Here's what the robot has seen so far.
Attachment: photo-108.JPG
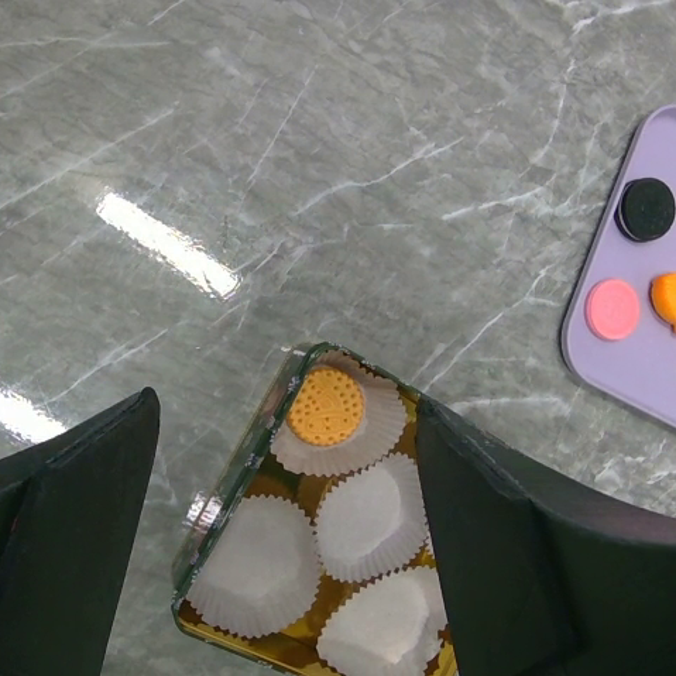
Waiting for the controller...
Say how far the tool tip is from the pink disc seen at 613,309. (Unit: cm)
33.9
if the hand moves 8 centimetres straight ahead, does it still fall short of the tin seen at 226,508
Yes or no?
no
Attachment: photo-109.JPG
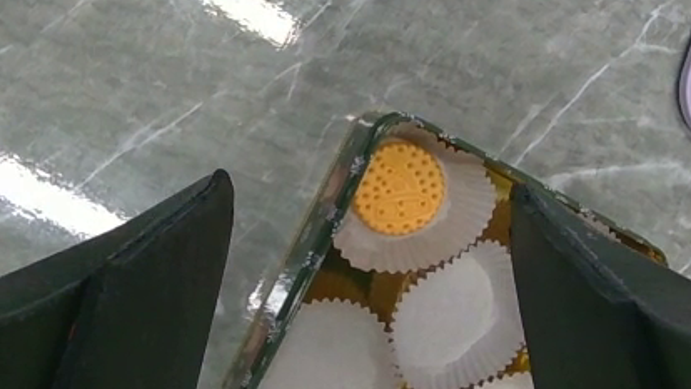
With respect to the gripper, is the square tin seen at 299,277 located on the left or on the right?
left
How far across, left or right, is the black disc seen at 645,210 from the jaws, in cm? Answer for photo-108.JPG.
right 24.8
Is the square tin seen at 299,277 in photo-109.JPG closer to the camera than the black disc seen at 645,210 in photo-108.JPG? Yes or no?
yes
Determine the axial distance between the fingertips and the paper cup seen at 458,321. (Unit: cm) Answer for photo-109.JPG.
4.9
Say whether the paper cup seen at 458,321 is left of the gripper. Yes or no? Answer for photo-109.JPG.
no
